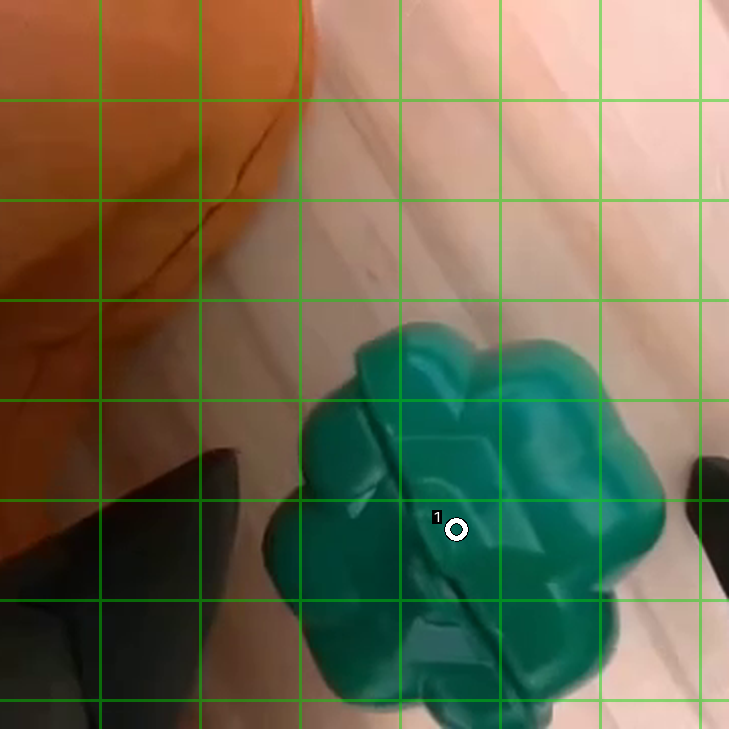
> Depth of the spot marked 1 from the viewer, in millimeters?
72
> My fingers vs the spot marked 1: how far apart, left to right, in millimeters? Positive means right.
-5
